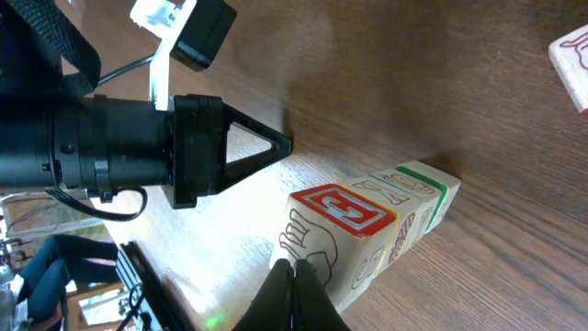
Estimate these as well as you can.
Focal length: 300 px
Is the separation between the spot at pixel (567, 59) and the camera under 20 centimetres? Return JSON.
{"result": true}
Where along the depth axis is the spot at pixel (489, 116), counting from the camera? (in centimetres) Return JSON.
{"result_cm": 16.3}
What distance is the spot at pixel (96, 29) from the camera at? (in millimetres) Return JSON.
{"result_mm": 550}
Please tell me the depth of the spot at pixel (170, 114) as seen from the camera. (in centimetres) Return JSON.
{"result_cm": 18.2}
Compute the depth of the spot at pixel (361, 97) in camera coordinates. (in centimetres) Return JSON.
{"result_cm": 21.2}
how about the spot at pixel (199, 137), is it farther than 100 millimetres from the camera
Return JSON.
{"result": true}
